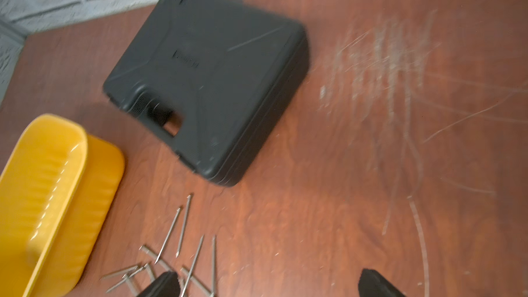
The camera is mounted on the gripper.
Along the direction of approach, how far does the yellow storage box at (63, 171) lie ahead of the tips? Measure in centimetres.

24.2 cm

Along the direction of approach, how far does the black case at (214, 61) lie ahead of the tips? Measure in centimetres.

18.7 cm

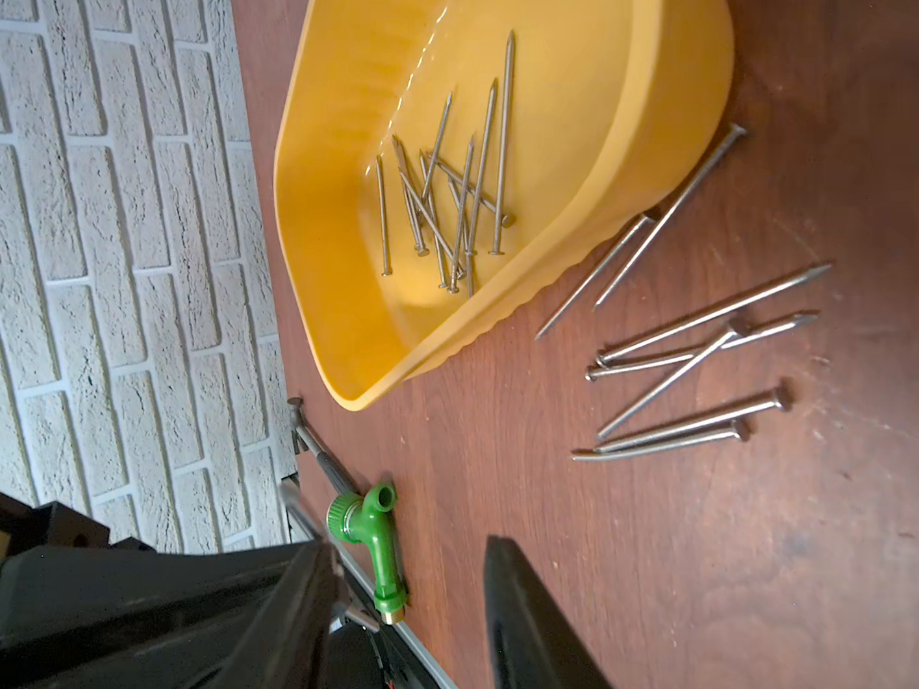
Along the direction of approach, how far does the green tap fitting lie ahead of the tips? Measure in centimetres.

19.2 cm

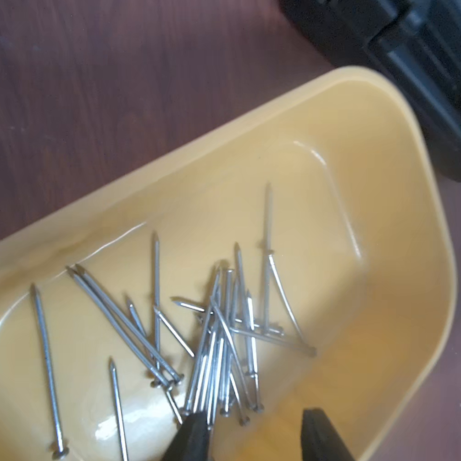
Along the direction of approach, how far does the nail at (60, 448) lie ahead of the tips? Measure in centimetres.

2.5 cm

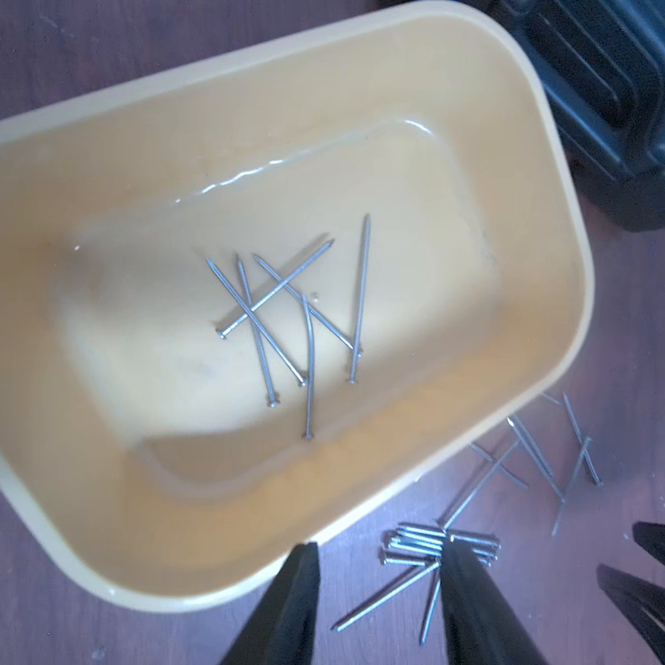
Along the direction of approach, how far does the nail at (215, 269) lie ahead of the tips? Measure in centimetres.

11.9 cm

